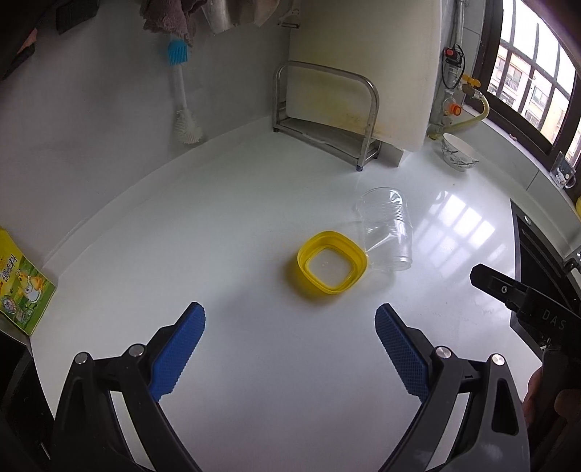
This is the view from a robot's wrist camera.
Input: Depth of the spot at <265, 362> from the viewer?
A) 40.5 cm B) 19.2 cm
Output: B
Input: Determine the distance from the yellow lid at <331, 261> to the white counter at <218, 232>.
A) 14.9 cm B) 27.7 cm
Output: A
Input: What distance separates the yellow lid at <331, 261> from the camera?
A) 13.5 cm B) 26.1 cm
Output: B
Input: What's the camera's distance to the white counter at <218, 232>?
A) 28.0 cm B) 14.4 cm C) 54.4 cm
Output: A
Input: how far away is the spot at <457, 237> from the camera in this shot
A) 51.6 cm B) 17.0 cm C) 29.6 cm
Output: C
